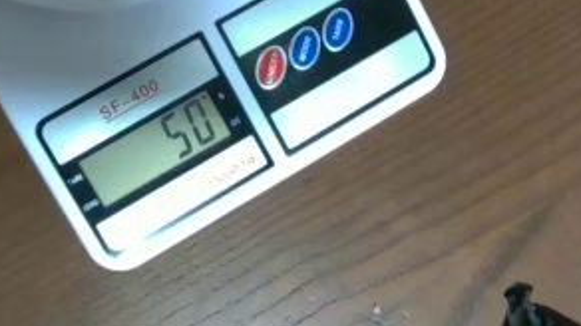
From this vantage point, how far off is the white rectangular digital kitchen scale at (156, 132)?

~0.224 m

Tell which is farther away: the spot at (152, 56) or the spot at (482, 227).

the spot at (482, 227)

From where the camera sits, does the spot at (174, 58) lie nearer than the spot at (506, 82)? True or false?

true

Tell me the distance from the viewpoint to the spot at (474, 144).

~0.271 m

